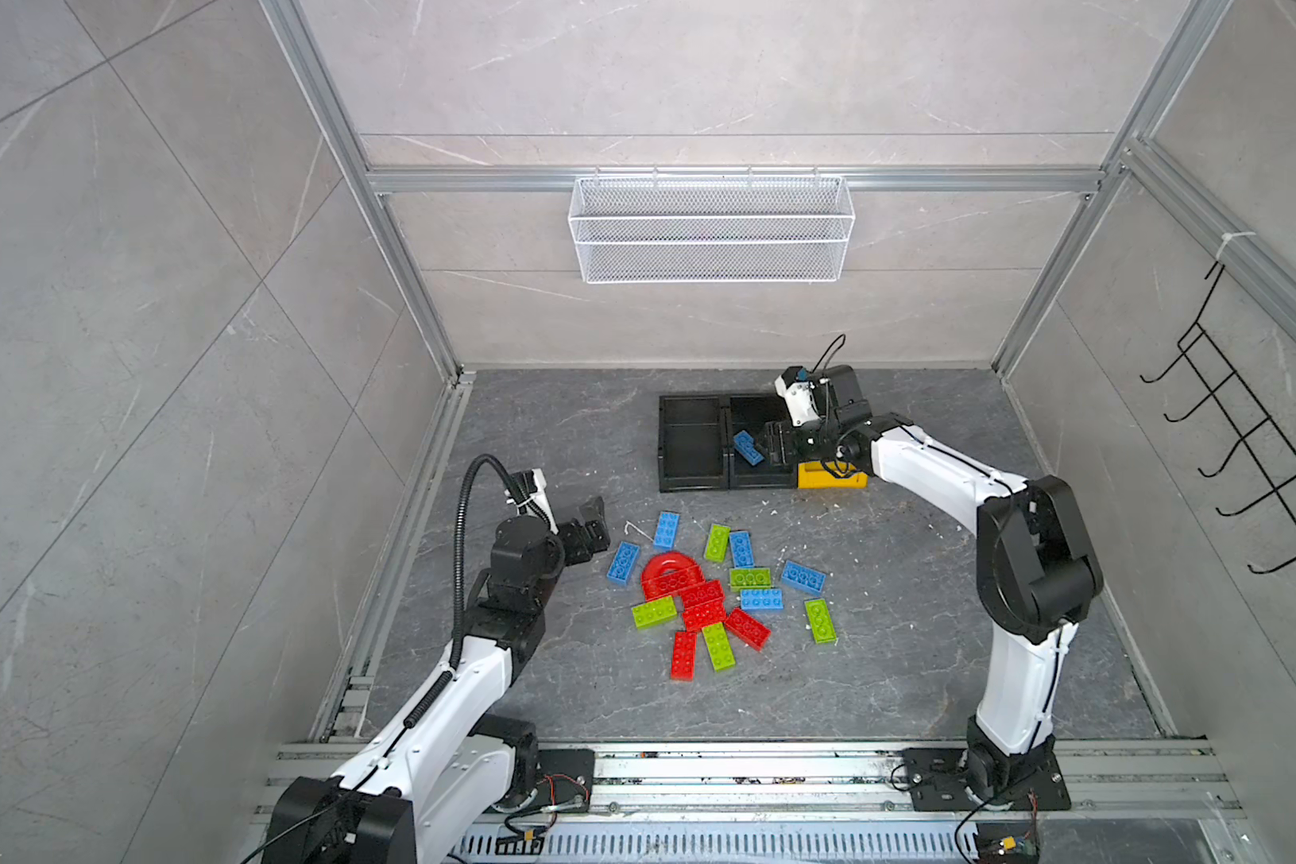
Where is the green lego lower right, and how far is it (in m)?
(822, 625), 0.877 m
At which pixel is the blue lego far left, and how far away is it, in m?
(622, 563), 0.931 m
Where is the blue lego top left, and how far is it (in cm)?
(666, 537), 95.8 cm
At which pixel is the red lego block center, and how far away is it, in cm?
(702, 603), 88.8 cm
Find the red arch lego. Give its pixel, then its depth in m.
(663, 575), 0.923 m
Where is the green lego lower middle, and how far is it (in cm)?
(720, 651), 84.5 cm
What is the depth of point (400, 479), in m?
1.085
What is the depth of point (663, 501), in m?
1.028
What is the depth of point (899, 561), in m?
0.955
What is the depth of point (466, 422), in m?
1.144
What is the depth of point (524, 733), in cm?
66.1
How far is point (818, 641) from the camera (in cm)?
86.3
